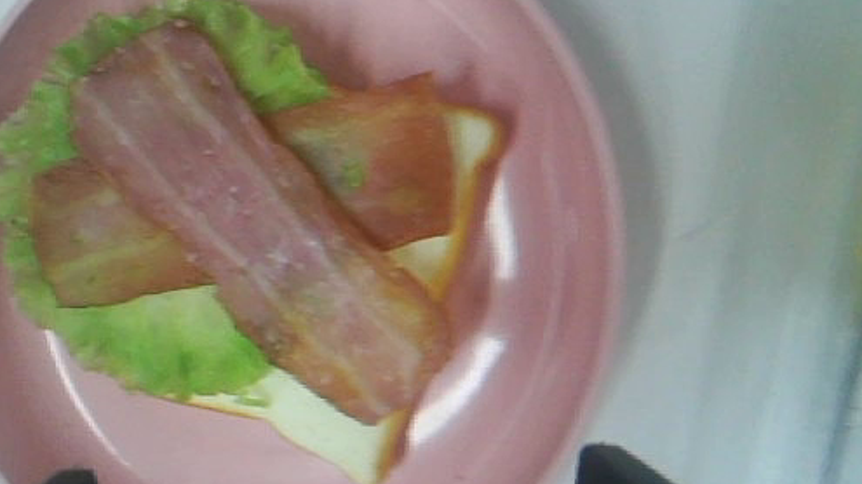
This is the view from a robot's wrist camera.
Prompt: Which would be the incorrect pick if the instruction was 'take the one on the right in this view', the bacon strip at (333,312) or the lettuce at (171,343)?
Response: The lettuce

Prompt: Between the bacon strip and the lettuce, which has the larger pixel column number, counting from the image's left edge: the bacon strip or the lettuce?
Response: The bacon strip

